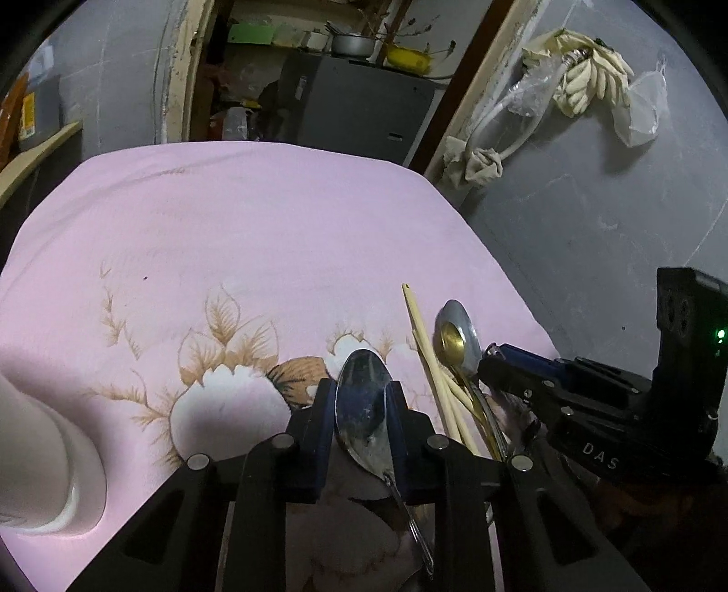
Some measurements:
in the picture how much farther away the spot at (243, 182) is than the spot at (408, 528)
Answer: 10.3 cm.
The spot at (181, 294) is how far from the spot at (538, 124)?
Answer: 84.6 cm.
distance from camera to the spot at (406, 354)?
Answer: 15.6 cm.
